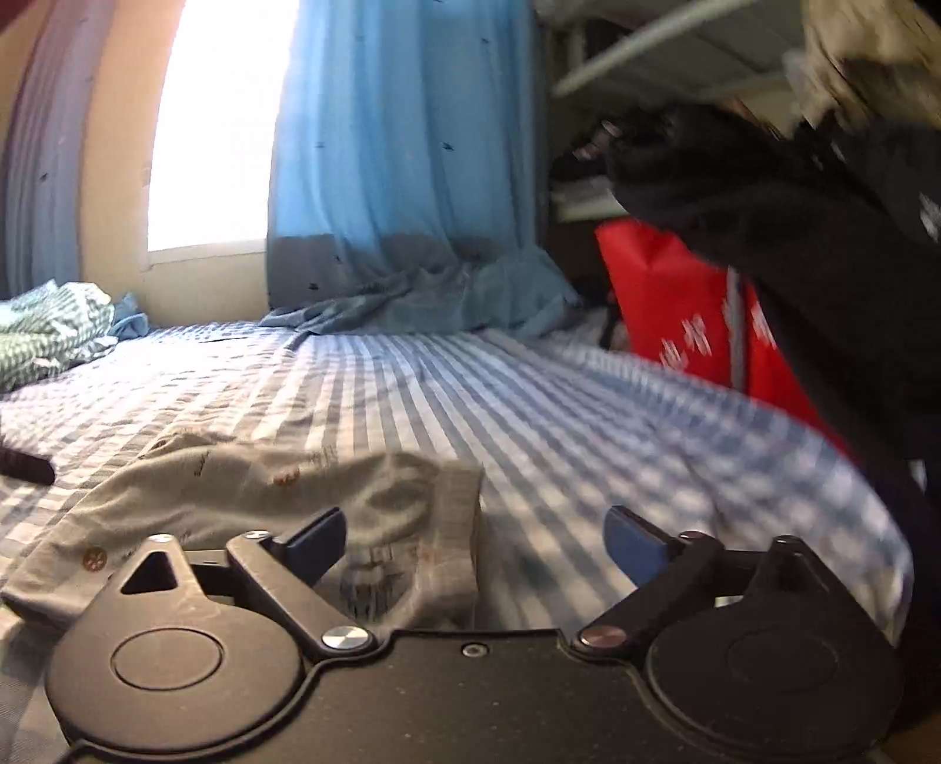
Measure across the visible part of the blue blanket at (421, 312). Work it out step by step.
Actual size: about 66.4 cm
Opposite edges: (314, 333), (569, 285)
Apparent size = sqrt((569 - 314)^2 + (333 - 285)^2) = 259 px
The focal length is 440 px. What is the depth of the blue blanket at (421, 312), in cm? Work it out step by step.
Depth = focal length * actual size / apparent size = 440 * 66.4 / 259 = 112.8 cm
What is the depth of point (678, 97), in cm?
112.0
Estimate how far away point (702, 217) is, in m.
0.363
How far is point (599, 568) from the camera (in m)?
0.227
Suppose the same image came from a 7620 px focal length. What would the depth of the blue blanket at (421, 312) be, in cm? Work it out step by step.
Depth = focal length * actual size / apparent size = 7620 * 66.4 / 259 = 1953.5 cm
